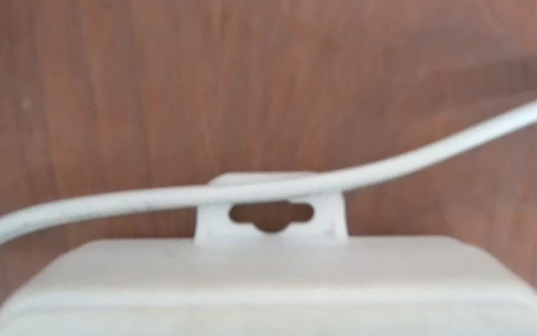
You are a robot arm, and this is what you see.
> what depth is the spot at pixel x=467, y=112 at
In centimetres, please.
That's 8.1 cm.
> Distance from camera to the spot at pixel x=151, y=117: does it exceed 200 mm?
no
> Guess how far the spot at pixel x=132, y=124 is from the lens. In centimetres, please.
I'd estimate 8.1 cm.
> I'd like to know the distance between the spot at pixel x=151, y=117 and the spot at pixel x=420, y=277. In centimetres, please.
Somewhere around 5.3 cm.
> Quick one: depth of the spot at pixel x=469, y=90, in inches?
Estimated at 3.2 in.
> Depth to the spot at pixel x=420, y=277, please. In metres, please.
Close to 0.063 m.
